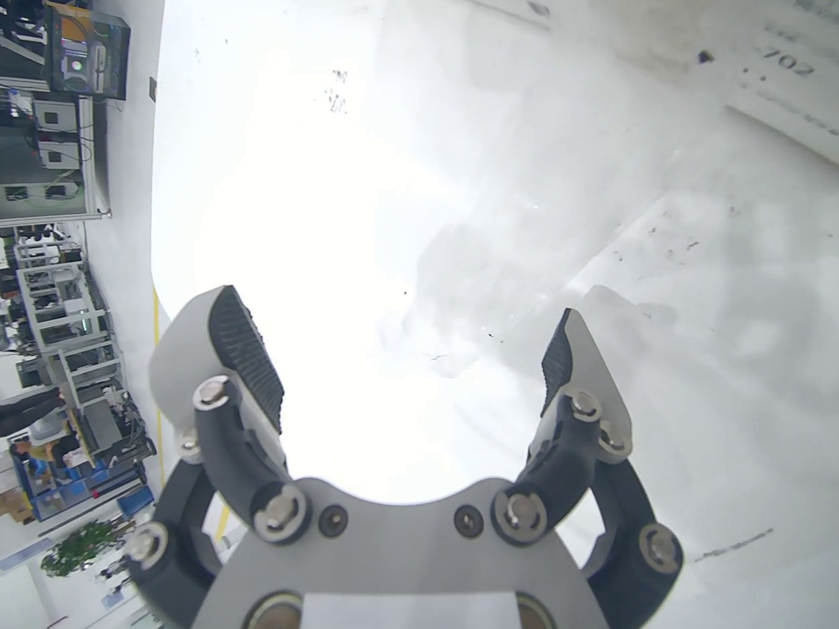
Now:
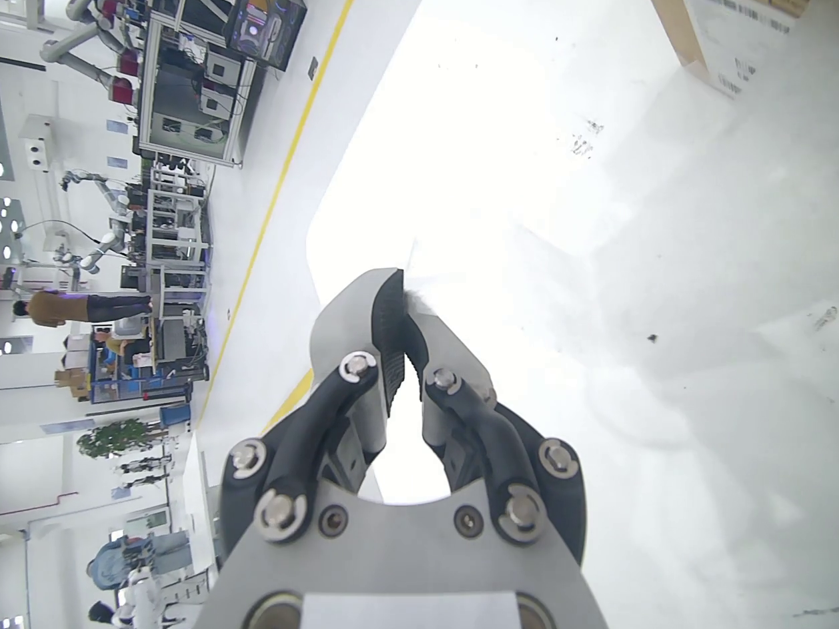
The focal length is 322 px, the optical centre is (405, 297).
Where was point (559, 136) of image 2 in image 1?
[314, 96]
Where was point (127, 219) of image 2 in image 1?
[3, 310]
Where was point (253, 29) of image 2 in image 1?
[76, 64]
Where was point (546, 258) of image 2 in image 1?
[346, 237]
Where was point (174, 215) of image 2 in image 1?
[55, 290]
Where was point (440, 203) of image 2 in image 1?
[244, 205]
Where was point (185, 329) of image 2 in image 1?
[112, 409]
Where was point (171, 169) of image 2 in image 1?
[38, 240]
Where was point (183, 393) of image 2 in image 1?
[135, 476]
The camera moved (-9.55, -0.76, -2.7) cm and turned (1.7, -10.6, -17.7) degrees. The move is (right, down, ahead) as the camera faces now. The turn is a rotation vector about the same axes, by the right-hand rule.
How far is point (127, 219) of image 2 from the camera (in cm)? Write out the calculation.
Same point in image 1: (3, 310)
Lens distortion: too large to triangulate
Depth by eye ≈ 399.2 cm
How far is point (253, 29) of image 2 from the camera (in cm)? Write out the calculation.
Same point in image 1: (76, 64)
Lens distortion: too large to triangulate
Depth by eye ≈ 205.9 cm
